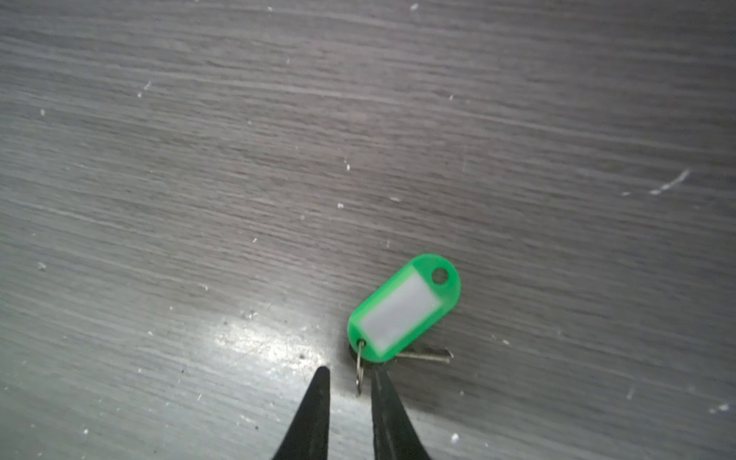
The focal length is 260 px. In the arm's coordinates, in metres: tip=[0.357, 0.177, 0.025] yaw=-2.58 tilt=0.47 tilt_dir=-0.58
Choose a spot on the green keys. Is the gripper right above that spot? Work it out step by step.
Green keys: pixel (405, 309)
Going straight down, the gripper lands at: (354, 362)
Error right in the picture: about 0.020 m
Error up in the picture: about 0.023 m
Picture right, in the arm's axes = (cos(yaw), sin(yaw)) = (cos(-2.58), sin(-2.58)) = (-0.846, -0.533)
Picture up, in the arm's axes = (-sin(yaw), cos(yaw)) = (0.533, -0.846)
Move = error right * picture right + error up * picture up = 0.020 * (-0.846, -0.533) + 0.023 * (0.533, -0.846) = (-0.005, -0.030) m
Target = tip + move = (0.357, 0.177) + (-0.005, -0.030) = (0.352, 0.147) m
Distance to move = sqrt((-0.005)^2 + (-0.030)^2) = 0.030 m
Lined up (within 0.02 m)? 0.030 >= 0.02, so no
